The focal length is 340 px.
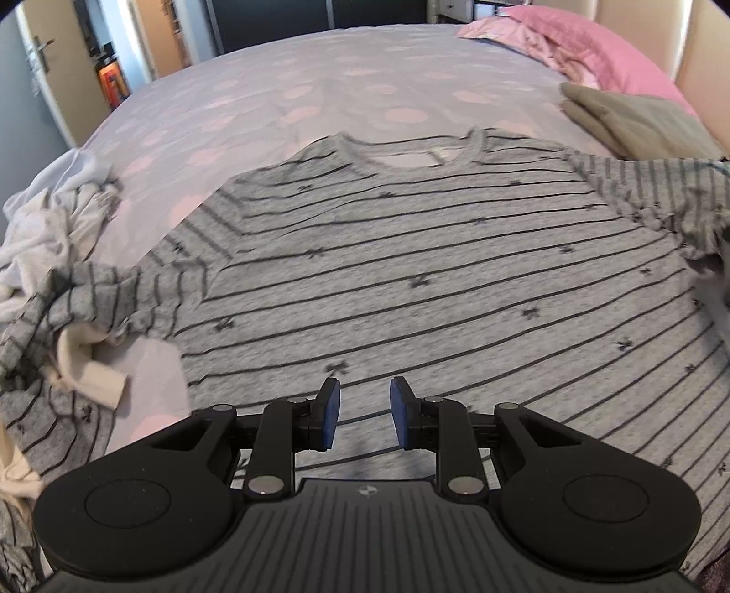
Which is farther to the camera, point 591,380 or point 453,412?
point 591,380

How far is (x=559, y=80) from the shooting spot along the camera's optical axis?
659 mm

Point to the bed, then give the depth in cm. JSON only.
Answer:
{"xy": [282, 87], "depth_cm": 64.1}

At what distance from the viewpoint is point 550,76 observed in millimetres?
673

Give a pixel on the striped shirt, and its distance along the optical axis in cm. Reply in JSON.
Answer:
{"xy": [433, 292], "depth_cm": 28.8}

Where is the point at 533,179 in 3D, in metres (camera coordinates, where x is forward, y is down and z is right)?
(0.378, -0.159, 0.214)

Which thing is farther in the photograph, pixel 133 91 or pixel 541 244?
pixel 133 91

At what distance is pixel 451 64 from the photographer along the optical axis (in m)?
0.69

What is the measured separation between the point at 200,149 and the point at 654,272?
2.258ft

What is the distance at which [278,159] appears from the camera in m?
0.44

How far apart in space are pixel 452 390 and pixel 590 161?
0.44 meters

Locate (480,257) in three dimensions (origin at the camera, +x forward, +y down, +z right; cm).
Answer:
(30.9, -4.3, 10.8)

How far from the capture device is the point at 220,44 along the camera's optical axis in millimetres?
1588

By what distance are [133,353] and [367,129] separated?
0.44 meters

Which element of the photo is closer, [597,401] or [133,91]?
[597,401]

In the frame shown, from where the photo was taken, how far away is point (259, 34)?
1.60 metres

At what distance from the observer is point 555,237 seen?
32.2 centimetres

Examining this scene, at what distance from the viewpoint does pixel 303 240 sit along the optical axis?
12.63 inches

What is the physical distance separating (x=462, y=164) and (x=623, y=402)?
32.6cm
